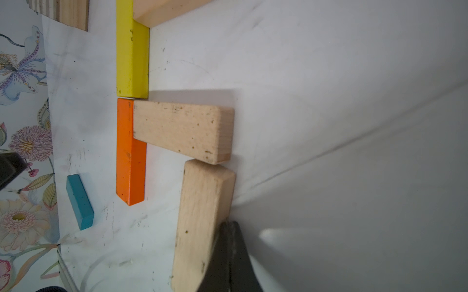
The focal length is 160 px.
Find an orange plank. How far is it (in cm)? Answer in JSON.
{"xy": [130, 170], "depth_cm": 13.9}
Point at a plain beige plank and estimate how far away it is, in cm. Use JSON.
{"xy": [189, 129], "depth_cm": 9.3}
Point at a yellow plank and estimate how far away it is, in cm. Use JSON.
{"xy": [132, 33], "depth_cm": 12.1}
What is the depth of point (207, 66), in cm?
9.9
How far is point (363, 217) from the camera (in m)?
0.062
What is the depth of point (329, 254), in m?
0.070
